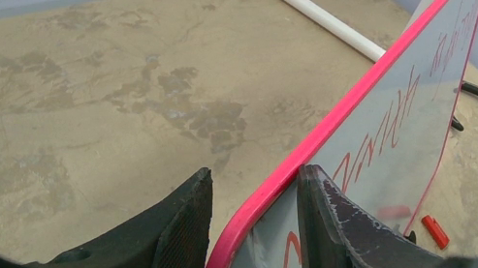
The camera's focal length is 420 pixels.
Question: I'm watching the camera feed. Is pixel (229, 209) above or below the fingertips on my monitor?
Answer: below

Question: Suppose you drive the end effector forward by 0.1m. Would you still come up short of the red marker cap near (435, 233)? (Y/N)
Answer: Y

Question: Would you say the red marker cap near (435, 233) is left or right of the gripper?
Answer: right

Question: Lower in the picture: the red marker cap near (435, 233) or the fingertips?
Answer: the red marker cap near (435, 233)

